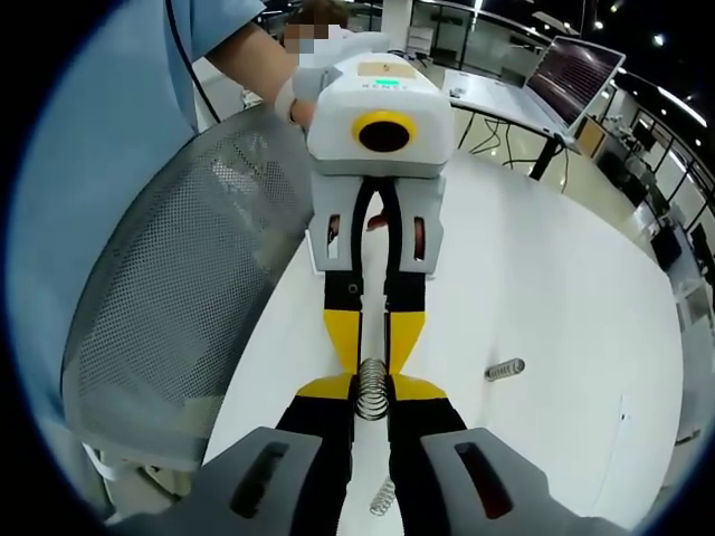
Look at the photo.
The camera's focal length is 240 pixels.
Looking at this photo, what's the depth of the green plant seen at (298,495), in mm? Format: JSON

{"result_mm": null}

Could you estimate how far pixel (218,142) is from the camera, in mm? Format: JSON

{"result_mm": 194}

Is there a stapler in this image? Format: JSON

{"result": false}

